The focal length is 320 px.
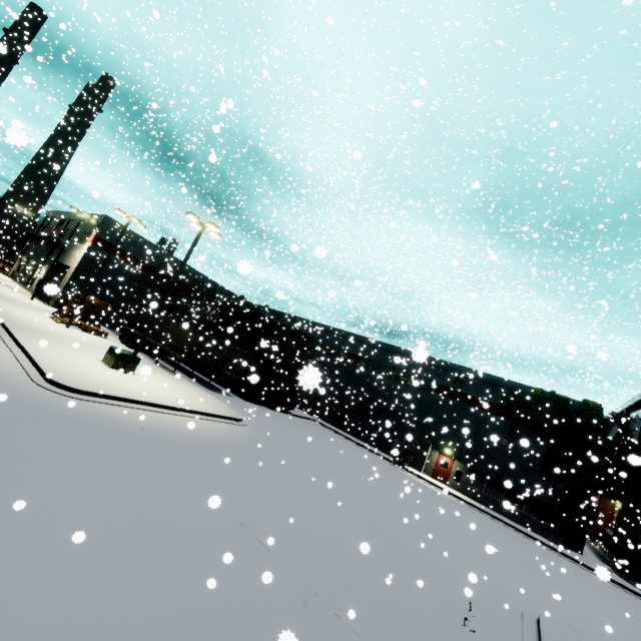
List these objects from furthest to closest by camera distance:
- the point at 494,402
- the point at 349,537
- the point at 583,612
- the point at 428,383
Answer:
the point at 428,383
the point at 494,402
the point at 583,612
the point at 349,537

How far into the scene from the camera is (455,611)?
28.8 ft

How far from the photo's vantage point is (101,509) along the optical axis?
6.67 meters

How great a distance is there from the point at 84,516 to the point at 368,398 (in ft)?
104

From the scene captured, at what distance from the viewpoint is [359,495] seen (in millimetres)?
15500

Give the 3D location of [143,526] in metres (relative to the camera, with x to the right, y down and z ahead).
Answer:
(-3.71, 4.32, 6.72)

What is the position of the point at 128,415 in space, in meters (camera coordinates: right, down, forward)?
(-7.62, 3.76, 12.73)

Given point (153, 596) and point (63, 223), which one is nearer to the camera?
point (153, 596)

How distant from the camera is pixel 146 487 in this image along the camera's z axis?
8.21m

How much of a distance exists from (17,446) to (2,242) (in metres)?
85.9

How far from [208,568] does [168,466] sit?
4.35 metres

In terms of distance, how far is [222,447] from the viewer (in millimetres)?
13812

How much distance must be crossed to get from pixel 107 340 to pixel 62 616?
2726 cm

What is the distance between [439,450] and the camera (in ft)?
98.7

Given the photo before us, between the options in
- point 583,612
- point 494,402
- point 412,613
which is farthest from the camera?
point 494,402

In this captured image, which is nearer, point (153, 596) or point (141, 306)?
point (153, 596)

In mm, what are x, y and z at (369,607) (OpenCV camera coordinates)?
(1108, 6547, 7312)

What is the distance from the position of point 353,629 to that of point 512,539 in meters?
19.8

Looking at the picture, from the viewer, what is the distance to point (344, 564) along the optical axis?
8680 mm

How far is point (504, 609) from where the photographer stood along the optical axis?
401 inches

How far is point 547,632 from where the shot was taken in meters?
9.20

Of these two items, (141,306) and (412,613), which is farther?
(141,306)

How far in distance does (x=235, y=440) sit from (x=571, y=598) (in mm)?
16519
